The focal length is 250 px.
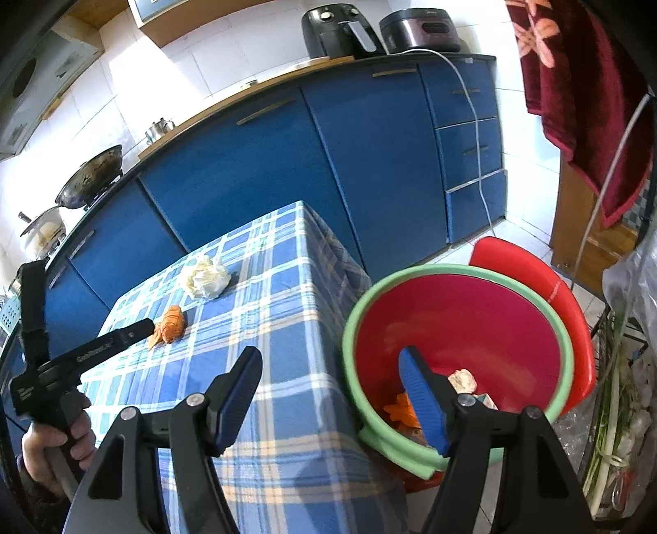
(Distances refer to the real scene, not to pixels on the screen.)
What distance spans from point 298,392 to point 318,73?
67.7 cm

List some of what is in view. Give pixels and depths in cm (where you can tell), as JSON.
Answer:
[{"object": "orange scrap", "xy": [400, 410], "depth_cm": 35.6}, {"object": "black air fryer", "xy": [338, 29]}, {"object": "pale crumpled scrap", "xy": [461, 379], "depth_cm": 36.7}]

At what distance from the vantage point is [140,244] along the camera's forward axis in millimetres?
556

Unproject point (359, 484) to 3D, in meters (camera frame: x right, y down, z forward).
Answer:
(0.021, 0.136, 0.131)

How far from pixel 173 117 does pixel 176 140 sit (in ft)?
1.81

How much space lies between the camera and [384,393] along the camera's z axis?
36.3 cm

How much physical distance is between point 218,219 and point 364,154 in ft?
1.45

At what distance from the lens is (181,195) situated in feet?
1.76

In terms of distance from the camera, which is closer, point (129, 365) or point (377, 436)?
point (377, 436)

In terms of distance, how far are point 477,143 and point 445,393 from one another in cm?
96.5

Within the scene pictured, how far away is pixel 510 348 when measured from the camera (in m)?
0.28

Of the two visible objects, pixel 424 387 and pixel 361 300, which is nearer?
pixel 424 387

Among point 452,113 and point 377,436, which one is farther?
point 452,113

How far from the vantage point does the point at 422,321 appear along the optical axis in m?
0.34

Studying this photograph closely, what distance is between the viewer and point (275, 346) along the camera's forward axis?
21.4cm

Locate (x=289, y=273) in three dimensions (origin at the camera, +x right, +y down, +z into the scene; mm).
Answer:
(-45, -13, 282)

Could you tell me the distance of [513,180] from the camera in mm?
823

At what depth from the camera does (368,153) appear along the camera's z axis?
0.64m
